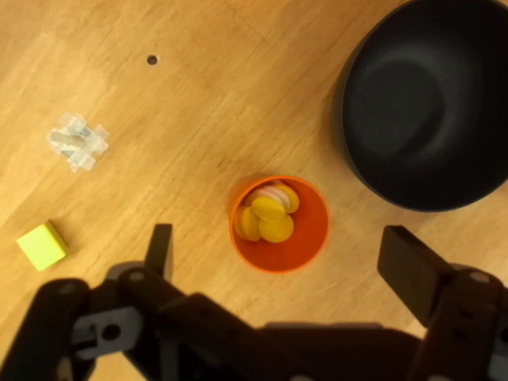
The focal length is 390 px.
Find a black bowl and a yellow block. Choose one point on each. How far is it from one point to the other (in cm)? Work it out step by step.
Black bowl: at (439, 106), depth ≈ 36.6 cm
Yellow block: at (42, 244), depth ≈ 33.9 cm
Difference across the image ≈ 38.4 cm
Depth difference = 36.6 - 33.9 = 2.7 cm
Total distance = √(difference across the image² + depth difference²) = √(38.4² + 2.7²) = 38.5 cm
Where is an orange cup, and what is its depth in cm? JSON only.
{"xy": [277, 258], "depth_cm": 31.5}
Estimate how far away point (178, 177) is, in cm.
36.3
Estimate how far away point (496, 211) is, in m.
0.39
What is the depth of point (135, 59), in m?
0.34
